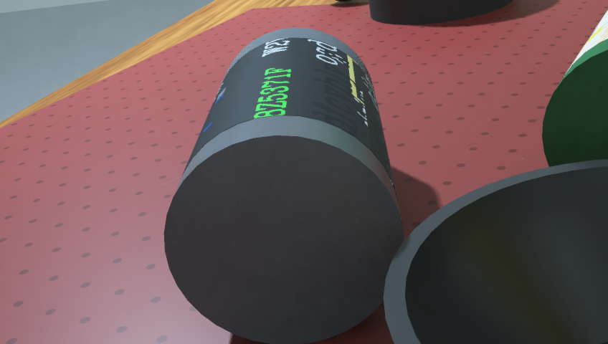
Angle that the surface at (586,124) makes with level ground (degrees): 90 deg
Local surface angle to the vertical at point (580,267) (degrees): 46 deg
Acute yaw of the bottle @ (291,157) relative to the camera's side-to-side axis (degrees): 89 deg
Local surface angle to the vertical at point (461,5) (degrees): 0 deg
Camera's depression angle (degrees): 24 deg
